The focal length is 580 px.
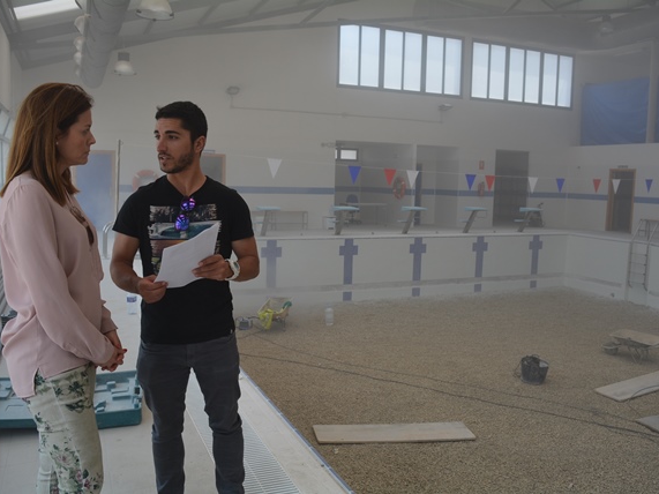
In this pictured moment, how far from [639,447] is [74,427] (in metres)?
3.74

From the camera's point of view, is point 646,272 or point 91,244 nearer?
point 91,244

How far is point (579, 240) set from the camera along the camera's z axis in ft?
32.1

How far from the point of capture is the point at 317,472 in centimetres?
233

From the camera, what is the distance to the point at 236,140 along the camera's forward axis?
1237cm

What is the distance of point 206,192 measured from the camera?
1.80 m

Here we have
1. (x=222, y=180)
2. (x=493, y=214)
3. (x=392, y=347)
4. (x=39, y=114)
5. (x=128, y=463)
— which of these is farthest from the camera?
(x=493, y=214)

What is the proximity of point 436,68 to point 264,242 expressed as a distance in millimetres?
8802

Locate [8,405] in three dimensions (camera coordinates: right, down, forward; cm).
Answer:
(-142, 70, 253)

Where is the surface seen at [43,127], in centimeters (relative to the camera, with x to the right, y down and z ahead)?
(-66, -28, 132)

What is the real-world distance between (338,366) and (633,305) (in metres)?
5.38

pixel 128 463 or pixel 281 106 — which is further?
pixel 281 106

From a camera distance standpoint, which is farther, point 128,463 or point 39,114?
point 128,463

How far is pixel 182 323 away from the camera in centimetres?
176

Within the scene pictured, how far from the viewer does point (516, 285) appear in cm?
957

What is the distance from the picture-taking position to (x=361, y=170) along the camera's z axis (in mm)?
10257

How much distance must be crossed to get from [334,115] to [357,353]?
838 cm

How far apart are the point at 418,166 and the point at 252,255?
501 inches

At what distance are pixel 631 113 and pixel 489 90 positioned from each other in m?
3.50

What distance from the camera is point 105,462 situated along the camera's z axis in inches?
87.3

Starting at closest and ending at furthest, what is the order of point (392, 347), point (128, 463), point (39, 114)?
point (39, 114) < point (128, 463) < point (392, 347)

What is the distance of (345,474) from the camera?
10.9 feet

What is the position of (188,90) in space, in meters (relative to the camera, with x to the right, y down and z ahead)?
(-2.89, -3.21, 11.83)
